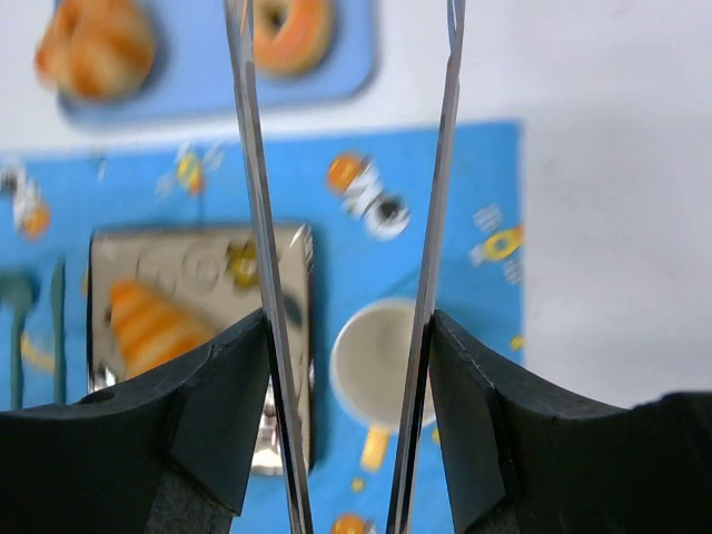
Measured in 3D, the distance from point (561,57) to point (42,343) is 536mm.
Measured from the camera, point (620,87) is 345mm away.
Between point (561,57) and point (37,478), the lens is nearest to point (37,478).
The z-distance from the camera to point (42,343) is 419mm.
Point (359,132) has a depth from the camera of 377mm.
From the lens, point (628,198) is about 342mm away.
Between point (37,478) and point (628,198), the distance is 390mm.
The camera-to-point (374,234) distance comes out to 373mm.
